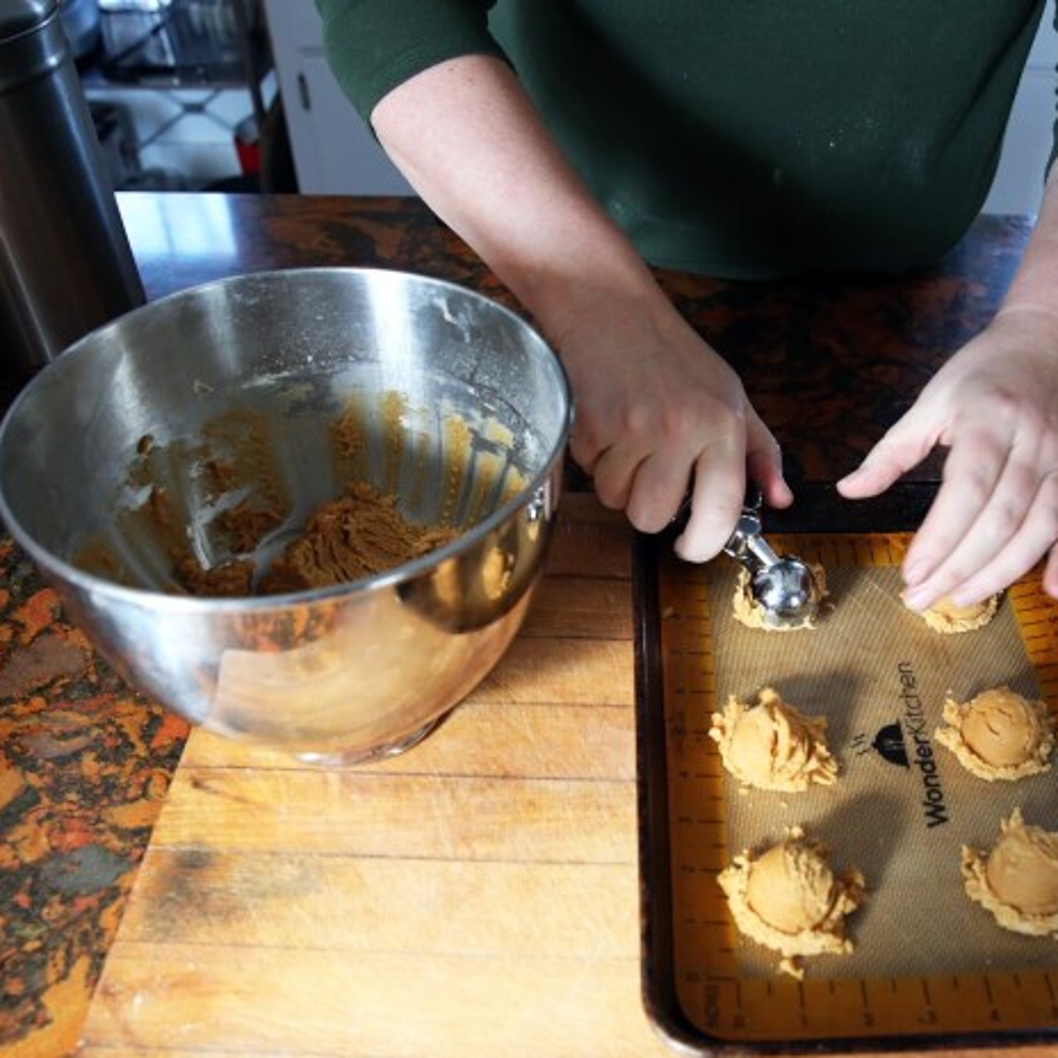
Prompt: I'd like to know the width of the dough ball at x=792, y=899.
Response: around 58mm

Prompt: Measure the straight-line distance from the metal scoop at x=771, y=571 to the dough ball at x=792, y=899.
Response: around 173mm

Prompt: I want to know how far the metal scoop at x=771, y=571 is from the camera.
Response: around 634mm

